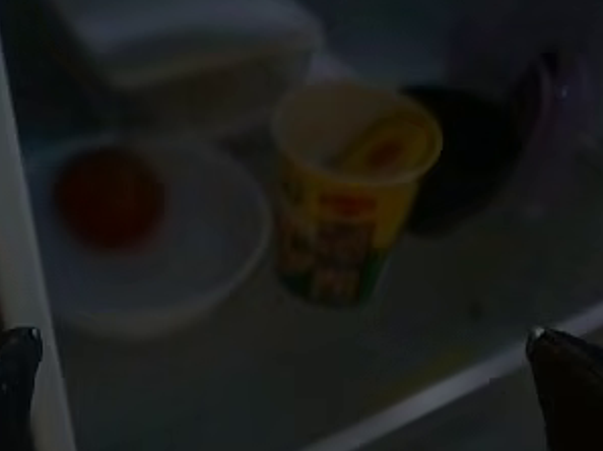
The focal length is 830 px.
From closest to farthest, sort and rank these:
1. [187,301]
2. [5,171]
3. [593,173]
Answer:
1. [5,171]
2. [187,301]
3. [593,173]

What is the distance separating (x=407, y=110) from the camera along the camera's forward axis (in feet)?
1.48

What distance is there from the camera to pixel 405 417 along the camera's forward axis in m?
0.42

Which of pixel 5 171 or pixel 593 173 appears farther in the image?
pixel 593 173

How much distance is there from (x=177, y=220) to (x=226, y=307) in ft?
0.20

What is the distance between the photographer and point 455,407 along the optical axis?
1.434 ft

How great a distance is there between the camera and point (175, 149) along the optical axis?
1.637 ft

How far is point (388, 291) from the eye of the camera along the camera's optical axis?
0.50 meters

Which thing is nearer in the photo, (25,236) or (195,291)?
(25,236)

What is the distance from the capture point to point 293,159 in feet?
1.36

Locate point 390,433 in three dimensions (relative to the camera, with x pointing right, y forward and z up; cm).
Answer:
(4.6, 42.7, -10.9)

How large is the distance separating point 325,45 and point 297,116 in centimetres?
9.4

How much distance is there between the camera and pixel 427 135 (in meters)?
0.43

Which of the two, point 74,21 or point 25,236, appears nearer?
point 25,236

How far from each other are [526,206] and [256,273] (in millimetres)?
189

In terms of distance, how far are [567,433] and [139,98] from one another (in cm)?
41.2

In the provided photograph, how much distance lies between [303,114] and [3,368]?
371 mm

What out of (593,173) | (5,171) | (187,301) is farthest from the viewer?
(593,173)

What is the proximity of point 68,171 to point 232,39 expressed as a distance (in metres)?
0.12

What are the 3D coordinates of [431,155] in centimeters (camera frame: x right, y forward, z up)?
(6.4, 41.9, 3.5)

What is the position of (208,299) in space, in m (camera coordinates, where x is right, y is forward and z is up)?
(-0.048, 0.414, -0.038)

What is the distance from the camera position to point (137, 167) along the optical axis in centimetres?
48.7

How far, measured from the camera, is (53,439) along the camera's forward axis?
260 mm
